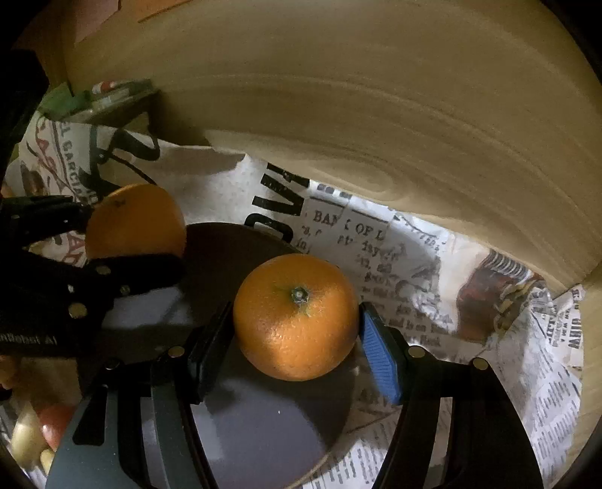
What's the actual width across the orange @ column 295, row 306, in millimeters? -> My estimate is 56 millimeters.
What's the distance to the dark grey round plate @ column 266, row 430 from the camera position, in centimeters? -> I'd estimate 10.1 centimeters.
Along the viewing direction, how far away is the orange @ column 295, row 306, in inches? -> The camera is 3.7 inches from the orange @ column 295, row 306.
